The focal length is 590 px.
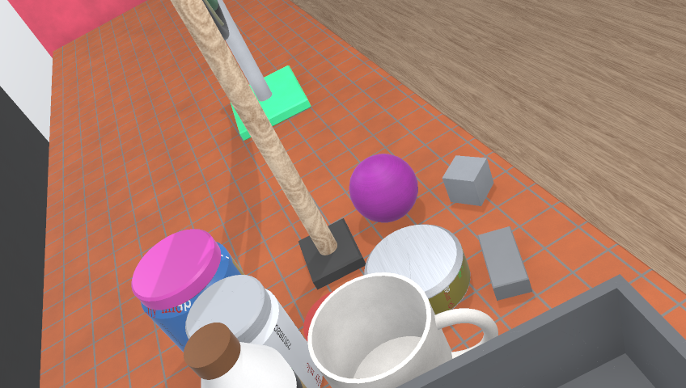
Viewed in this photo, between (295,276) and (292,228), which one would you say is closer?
(295,276)

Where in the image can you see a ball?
[383,187]

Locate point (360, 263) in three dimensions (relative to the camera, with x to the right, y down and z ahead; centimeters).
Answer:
(1.6, 6.4, 54.8)

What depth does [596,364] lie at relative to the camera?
0.399 m

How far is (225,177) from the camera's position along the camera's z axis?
2.493 feet

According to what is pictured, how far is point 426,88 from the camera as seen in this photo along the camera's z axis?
2113 millimetres

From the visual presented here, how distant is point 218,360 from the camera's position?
1.083ft

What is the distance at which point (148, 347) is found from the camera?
0.582 metres

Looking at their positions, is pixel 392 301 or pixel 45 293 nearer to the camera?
pixel 392 301

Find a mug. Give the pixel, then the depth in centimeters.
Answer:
(383,332), 47.1 centimeters

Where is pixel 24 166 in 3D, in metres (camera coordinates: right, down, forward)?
(-0.736, -0.065, 1.370)

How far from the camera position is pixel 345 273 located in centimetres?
55.0

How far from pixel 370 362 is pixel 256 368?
144 millimetres

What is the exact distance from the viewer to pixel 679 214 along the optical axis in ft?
4.406

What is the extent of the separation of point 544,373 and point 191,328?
0.241 meters

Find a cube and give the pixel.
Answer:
(468, 180)

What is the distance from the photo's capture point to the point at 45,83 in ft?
8.099

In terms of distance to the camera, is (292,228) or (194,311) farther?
(292,228)

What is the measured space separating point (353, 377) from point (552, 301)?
0.540 ft

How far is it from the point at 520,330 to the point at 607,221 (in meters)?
1.163

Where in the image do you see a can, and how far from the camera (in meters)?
[425, 263], 0.482 meters
